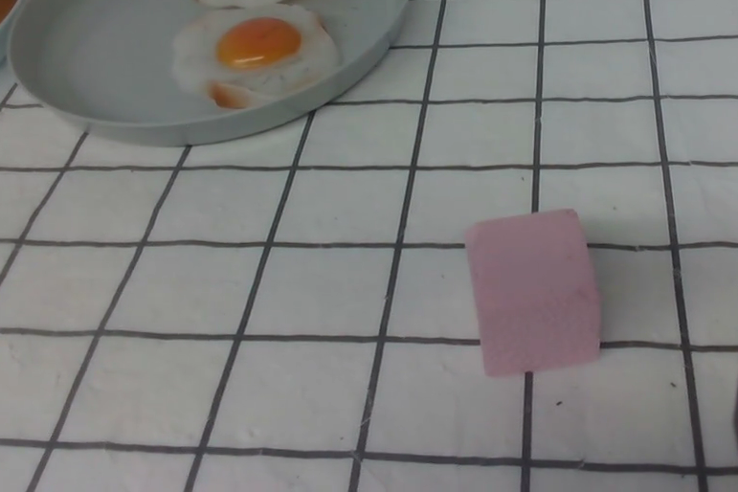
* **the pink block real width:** 0.035 meters
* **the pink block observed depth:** 0.248 meters
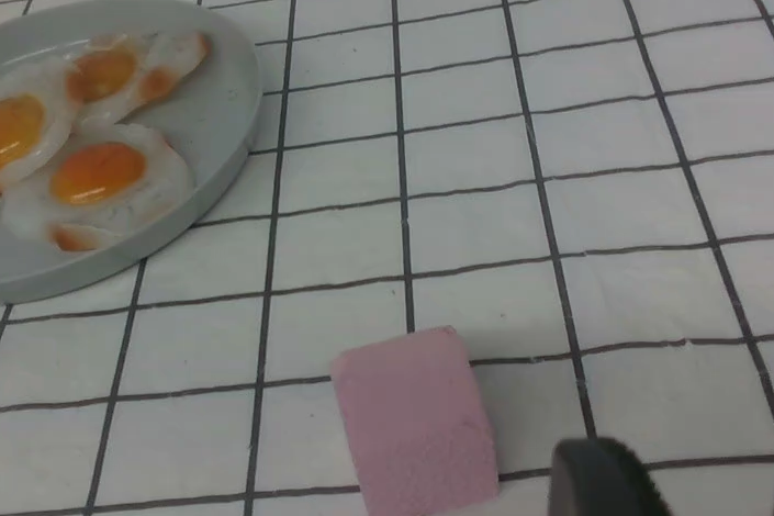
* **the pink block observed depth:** 0.247 meters
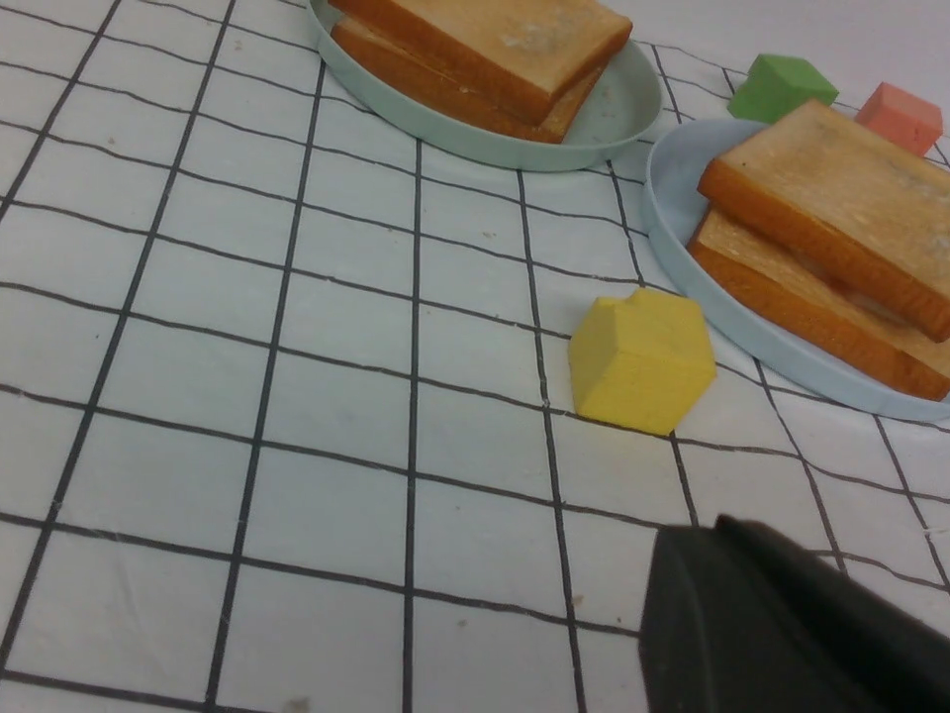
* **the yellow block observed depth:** 0.296 meters
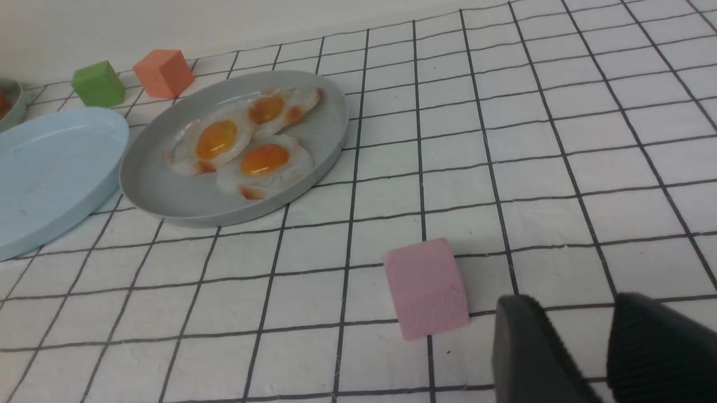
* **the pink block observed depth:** 0.247 meters
